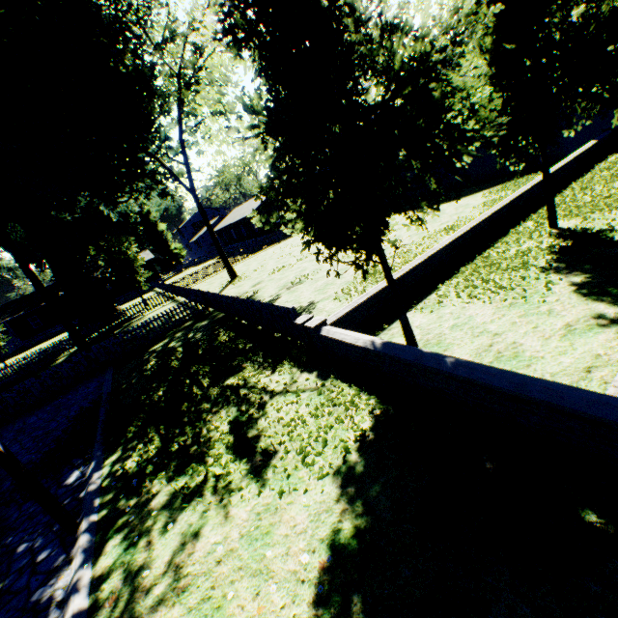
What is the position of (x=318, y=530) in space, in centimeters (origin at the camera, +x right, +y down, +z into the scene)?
(12, 288, 402)

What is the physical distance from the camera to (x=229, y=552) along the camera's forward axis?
4219 millimetres

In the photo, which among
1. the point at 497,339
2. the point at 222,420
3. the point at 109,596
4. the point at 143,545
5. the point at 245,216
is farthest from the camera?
the point at 245,216

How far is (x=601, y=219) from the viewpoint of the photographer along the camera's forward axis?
29.4 feet

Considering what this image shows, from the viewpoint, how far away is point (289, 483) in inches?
192

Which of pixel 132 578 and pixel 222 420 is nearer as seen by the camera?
pixel 132 578

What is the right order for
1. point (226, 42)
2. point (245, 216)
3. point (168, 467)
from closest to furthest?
1. point (168, 467)
2. point (226, 42)
3. point (245, 216)

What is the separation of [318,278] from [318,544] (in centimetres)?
1243

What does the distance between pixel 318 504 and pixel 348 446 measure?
98 centimetres

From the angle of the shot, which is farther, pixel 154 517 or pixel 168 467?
pixel 168 467

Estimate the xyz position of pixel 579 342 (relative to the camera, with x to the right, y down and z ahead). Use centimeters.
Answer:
(451, 55, 514)

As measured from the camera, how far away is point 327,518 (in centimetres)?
412

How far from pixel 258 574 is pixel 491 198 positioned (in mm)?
18618

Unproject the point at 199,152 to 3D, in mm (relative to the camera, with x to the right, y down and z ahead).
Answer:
(-9205, -13179, 25953)

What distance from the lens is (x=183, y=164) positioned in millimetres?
22125

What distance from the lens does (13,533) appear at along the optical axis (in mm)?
6488

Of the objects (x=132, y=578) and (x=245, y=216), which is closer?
(x=132, y=578)

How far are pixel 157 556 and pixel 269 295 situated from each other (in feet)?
40.4

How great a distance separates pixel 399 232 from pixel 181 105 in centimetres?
1626

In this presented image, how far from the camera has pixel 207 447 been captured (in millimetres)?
6422

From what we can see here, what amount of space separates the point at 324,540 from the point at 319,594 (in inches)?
21.6

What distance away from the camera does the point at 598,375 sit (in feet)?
14.6

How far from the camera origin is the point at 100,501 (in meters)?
6.30
